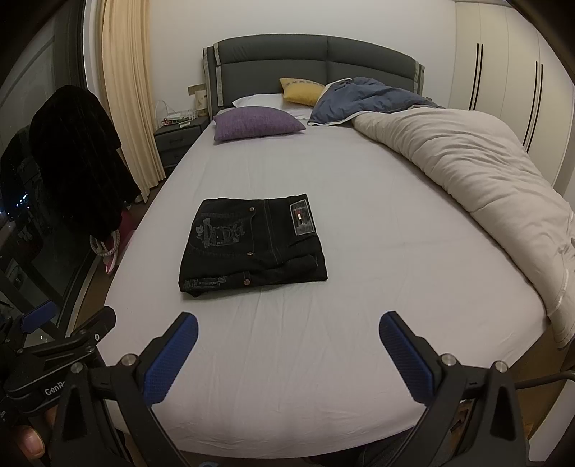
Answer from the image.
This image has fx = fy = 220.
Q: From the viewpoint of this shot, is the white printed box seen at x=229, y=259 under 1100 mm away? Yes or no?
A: no white printed box visible
Q: the bed seen at x=359, y=252 further than 250 mm from cam
Yes or no?
A: yes
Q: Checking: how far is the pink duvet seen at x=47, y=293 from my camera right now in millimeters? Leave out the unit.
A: can't see any pink duvet
Q: Any beige duvet in view? Yes or no?
A: yes
